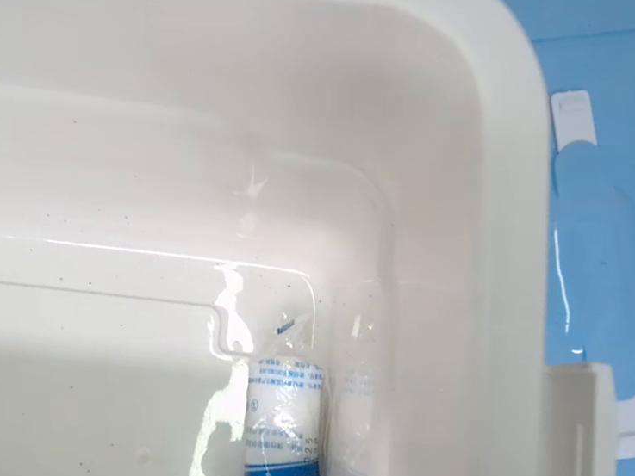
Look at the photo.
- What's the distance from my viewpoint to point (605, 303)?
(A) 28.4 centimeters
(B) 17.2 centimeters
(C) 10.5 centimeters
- A
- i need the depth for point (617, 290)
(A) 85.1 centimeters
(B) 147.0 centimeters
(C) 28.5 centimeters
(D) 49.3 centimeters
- C
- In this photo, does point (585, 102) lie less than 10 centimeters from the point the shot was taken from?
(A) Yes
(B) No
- B
